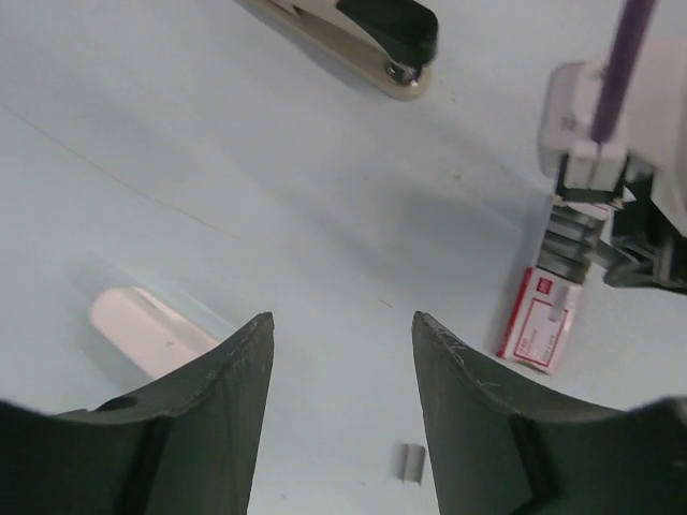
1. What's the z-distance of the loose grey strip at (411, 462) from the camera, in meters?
0.293 meters.
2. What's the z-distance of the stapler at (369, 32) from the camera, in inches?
10.0 inches.
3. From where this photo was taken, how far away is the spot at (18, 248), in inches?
11.4 inches.
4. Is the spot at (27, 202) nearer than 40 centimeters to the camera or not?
Yes.
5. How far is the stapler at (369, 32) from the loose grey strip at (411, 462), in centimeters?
28.6 centimeters.
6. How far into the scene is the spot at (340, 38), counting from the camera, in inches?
11.6 inches.
